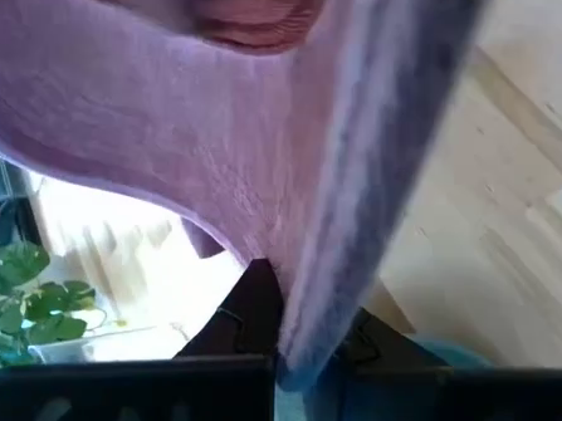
Q: how far is the spot at pixel column 191, row 97 from the spot at pixel column 73, row 280 in real life
A: ~400 mm
Q: Tell me if the spot at pixel column 219, row 125 is nearer to the camera than 300 mm.
A: yes
Q: Checking: how far is the spot at pixel column 345, row 391 from my camera right now?
A: ~62 mm
Q: Let me know the depth of the spot at pixel column 73, row 280.
A: ~453 mm
Q: Does the spot at pixel column 386, row 338 lie beyond 160 mm of the camera?
A: no
Q: Please tell me the depth of the spot at pixel column 191, row 97 as seen from the camera.
A: ~135 mm
